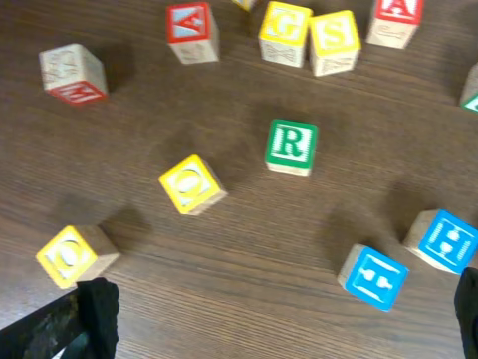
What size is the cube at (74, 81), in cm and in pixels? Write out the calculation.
Real size ≈ 4.4 cm
Opposite edges: (67, 44), (78, 103)
Apparent size = √((78 − 67)² + (103 − 44)²) = 60 px
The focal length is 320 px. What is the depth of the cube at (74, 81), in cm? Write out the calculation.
Depth = focal length × real size ÷ apparent size = 320 × 4.4 ÷ 60 = 23.5 cm
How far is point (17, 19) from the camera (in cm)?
27.8
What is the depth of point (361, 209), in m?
0.236
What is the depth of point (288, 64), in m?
0.254
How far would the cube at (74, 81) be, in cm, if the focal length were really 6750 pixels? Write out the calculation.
Depth = focal length × real size ÷ apparent size = 6750 × 4.4 ÷ 60 = 495.0 cm
